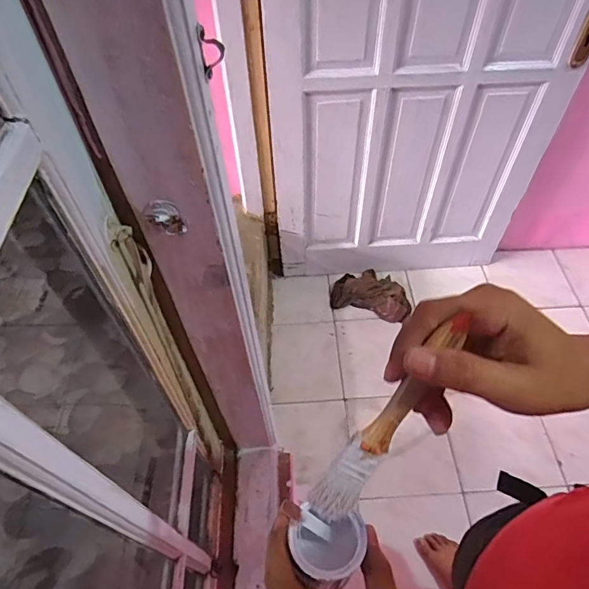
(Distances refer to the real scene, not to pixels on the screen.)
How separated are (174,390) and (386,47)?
0.977m

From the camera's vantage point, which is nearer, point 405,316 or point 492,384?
point 492,384

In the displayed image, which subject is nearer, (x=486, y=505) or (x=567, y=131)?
(x=486, y=505)

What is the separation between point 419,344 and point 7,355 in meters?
1.400

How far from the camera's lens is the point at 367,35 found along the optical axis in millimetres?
1093

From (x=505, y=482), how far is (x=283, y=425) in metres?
0.963

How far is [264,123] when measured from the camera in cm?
128.5

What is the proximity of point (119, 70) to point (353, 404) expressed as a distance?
1320 millimetres

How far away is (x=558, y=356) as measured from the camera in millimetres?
259

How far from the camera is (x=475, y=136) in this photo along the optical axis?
137.1cm

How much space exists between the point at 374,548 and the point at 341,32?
1101 mm

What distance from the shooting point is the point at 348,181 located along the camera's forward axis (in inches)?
57.39

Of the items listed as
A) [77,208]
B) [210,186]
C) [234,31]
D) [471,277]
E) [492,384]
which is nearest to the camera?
[492,384]

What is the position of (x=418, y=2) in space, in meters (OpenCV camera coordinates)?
(0.280, -0.659, 1.024)

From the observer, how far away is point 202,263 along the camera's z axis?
1.419ft

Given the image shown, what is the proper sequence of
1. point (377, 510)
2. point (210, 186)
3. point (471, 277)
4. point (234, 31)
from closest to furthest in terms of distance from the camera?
1. point (210, 186)
2. point (234, 31)
3. point (377, 510)
4. point (471, 277)

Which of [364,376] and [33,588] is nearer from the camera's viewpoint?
[33,588]

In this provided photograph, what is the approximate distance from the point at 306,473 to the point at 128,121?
3.828ft

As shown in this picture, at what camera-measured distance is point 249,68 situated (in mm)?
1144

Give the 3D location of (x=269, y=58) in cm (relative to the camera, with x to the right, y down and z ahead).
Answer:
(-6.2, -58.6, 112.4)

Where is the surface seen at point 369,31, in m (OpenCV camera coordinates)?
(0.180, -0.629, 1.084)

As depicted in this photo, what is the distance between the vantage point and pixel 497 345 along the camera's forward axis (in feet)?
0.856

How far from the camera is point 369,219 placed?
1.597 m
